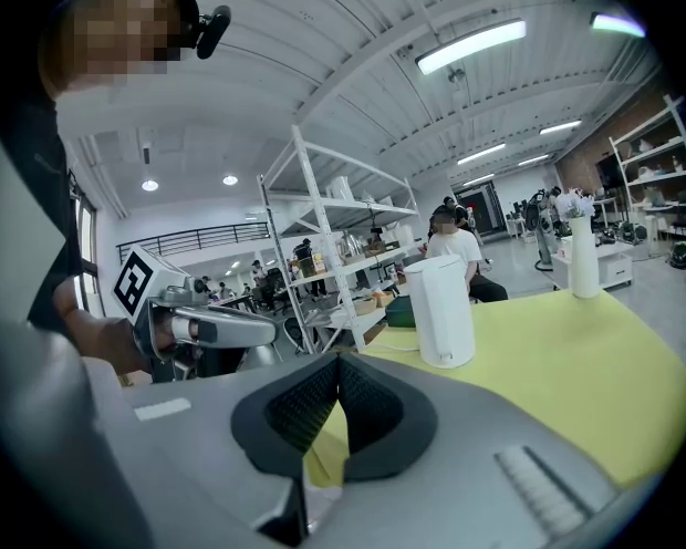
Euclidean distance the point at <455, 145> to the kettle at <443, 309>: 467.0 centimetres
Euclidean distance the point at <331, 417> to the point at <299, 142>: 128.2 centimetres
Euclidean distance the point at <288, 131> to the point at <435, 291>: 238.2 centimetres
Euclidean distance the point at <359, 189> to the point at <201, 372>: 216.9 centimetres
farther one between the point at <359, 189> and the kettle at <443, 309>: the point at <359, 189>
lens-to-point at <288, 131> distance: 161.5 centimetres
